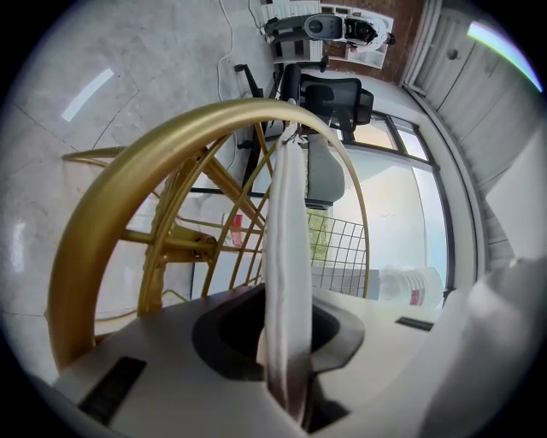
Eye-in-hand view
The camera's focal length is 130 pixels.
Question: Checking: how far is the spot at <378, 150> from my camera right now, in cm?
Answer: 120.8

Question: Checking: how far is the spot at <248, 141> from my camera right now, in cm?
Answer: 89.3

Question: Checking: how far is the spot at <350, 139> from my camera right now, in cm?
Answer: 132.6

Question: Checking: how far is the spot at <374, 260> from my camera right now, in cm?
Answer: 99.6

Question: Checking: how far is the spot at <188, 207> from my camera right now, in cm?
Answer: 55.7

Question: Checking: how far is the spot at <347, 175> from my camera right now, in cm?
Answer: 127.2

